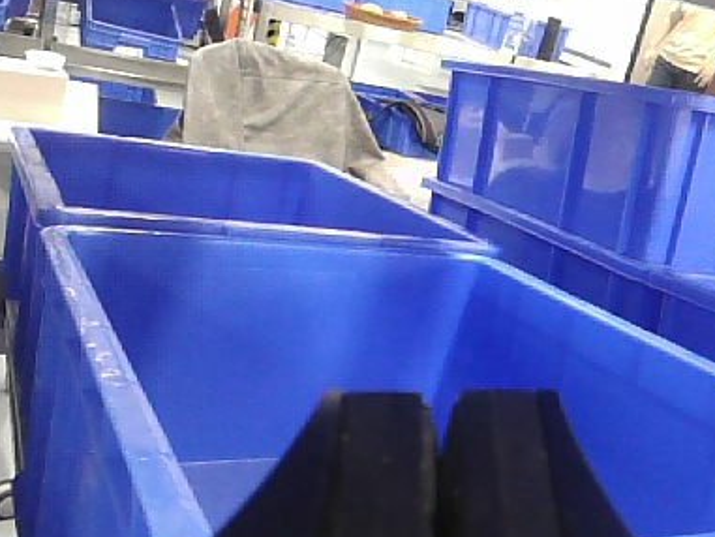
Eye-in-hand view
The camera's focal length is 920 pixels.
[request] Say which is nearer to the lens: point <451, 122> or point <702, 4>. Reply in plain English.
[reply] Between point <451, 122> and point <702, 4>, the one more in the foreground is point <451, 122>.
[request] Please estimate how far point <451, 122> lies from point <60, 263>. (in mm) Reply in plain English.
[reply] The straight-line distance between point <451, 122> and point <60, 263> is 689 mm.
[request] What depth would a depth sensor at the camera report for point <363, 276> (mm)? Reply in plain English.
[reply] Measured from the camera, point <363, 276> is 666 mm away.
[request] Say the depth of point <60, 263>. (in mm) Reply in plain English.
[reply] From where the picture was taken, point <60, 263> is about 493 mm away.
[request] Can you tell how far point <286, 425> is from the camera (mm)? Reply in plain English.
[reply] Point <286, 425> sits 679 mm from the camera.
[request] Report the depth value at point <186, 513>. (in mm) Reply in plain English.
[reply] Point <186, 513> sits 302 mm from the camera.
